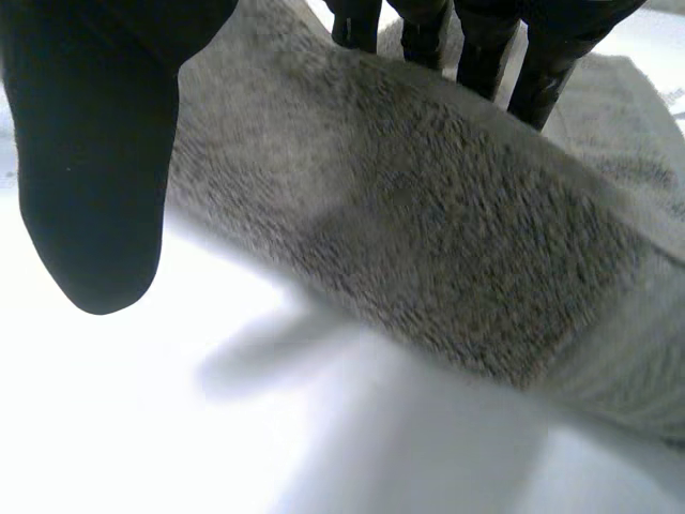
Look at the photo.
Query: Depth order question: does the spot at [620, 89] come after the spot at [126, 435] going away from the camera? (Y/N)
Result: Y
Query: What's the depth of the spot at [274, 453] in this frame in centimetres? Reply in plain English.
Result: I'd say 13.5 centimeters.
Query: Please give distance of the spot at [304, 495] from the spot at [620, 89]. (Unit: centimetres) Reply in plain English.
Result: roughly 33.0 centimeters
Query: How far away from the viewer does the spot at [287, 479] sit in centimetres? Reply in plain English.
Result: Depth: 13.1 centimeters.
Query: Let me know the depth of the spot at [366, 393]. (Unit: centimetres) Reply in plain English.
Result: It's 14.6 centimeters away.
Query: What's the depth to the spot at [304, 495] in centimetres? Reply in plain English.
Result: 12.9 centimeters from the camera.
Query: Straight-line distance, the spot at [126, 435] to the spot at [366, 393] in centimetres? Reply in plain English.
Result: Just about 8.1 centimeters.
